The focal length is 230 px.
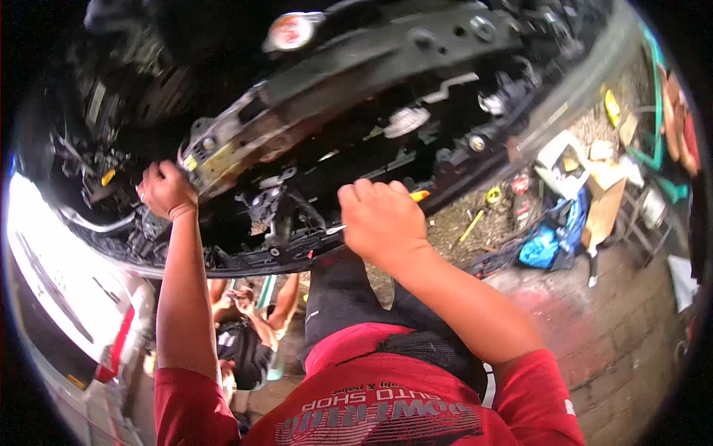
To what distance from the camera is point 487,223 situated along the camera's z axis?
49.02 inches

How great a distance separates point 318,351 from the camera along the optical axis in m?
0.469

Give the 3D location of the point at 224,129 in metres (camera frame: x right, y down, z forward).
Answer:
(-0.176, -0.126, 0.243)

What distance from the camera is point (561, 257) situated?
1.090m

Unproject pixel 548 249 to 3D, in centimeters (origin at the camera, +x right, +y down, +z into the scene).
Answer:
(123.6, 15.2, 109.8)

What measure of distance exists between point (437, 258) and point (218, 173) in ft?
1.153

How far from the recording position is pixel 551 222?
1.084 metres

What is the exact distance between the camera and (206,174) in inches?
12.00

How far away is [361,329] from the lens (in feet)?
1.521

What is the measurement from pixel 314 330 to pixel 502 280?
150.1 cm

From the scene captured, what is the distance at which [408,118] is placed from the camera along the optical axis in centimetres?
25.9

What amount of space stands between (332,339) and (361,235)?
0.314 metres

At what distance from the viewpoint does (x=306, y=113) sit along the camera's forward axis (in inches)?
9.67

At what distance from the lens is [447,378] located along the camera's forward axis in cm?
27.3

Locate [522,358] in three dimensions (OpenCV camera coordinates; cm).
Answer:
(22.4, 18.1, 21.2)
